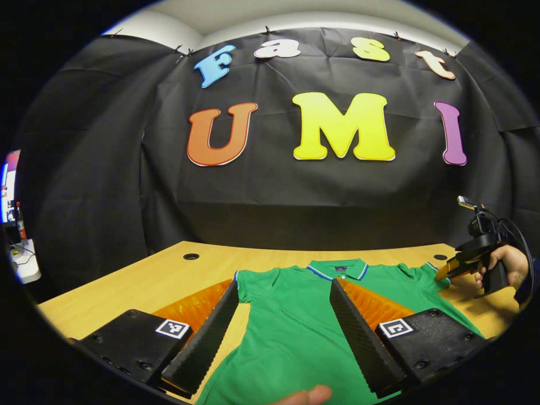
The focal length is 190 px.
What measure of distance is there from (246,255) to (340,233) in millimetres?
313

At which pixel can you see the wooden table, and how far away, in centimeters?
(166, 278), 37.1 centimeters

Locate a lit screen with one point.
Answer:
[7, 188]

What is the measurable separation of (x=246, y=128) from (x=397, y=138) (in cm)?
52.9

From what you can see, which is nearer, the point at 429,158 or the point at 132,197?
the point at 429,158

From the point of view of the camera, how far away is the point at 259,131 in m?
0.628

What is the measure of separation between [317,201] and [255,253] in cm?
27.6

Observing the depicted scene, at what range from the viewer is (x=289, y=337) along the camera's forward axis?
0.203 m

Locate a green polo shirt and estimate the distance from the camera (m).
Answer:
(290,327), 0.226 m

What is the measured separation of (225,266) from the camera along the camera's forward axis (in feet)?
1.564

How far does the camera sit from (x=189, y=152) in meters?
0.682

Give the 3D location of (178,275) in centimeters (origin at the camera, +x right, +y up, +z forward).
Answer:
(-23.3, -20.2, 39.8)

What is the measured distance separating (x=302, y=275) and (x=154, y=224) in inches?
26.77

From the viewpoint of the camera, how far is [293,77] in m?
0.593

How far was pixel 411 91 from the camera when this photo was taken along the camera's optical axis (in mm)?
450

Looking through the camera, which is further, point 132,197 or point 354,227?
point 132,197

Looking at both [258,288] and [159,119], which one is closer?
[258,288]

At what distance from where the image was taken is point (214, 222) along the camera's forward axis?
663 mm

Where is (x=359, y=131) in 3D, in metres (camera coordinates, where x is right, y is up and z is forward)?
(0.284, 0.269, 0.522)

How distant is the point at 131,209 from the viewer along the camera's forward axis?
0.658 m
